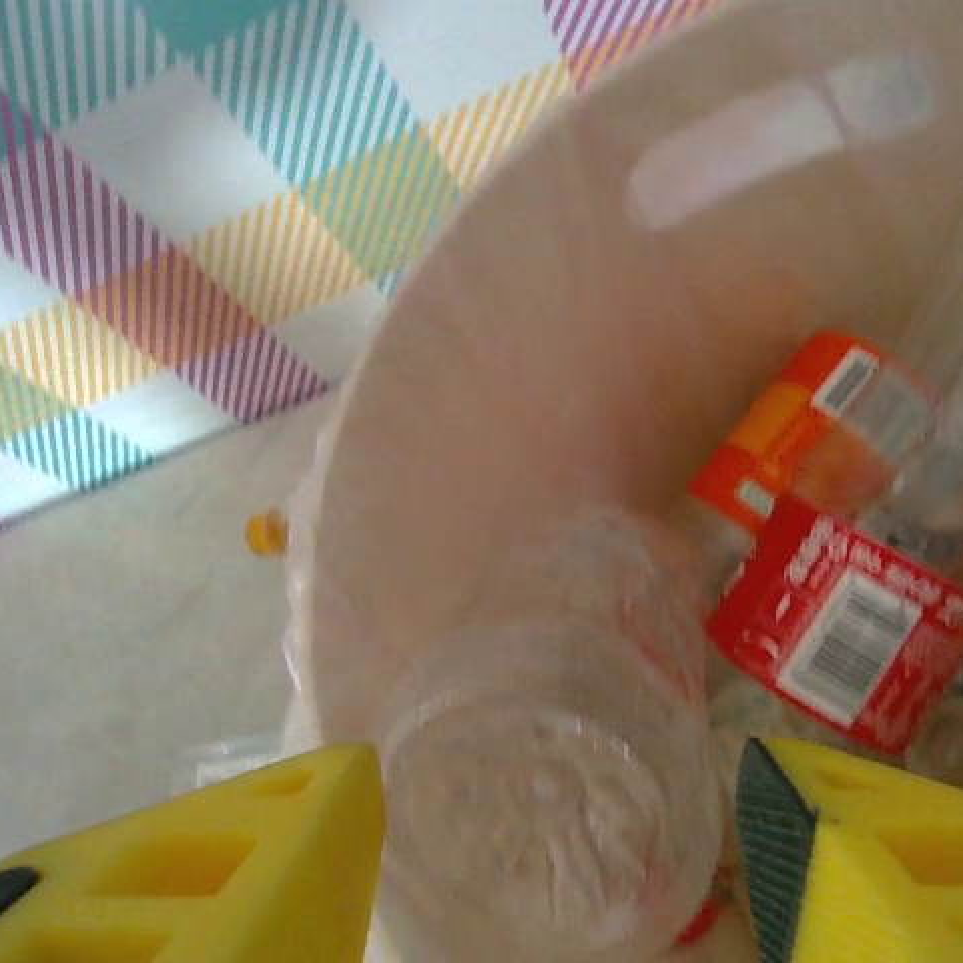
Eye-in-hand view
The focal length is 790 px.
> As a diptych made by cutting this image in two, which panel omits the red-labelled bottle at (849,624), left or right?
Left.
> If horizontal pixel positions are counted from the image's right edge, is the red-labelled bottle at (849,624)'s value larger or smaller than the gripper's?
Smaller.
> To keep clear of the orange-labelled bottle at (789,432), should the operator jog the gripper to the right or left, as seen in the camera image?
Left.
> With pixel rows counted downward from the top edge, which has the larger row number, the red-labelled bottle at (849,624) or the orange-labelled bottle at (789,432)?
The red-labelled bottle.
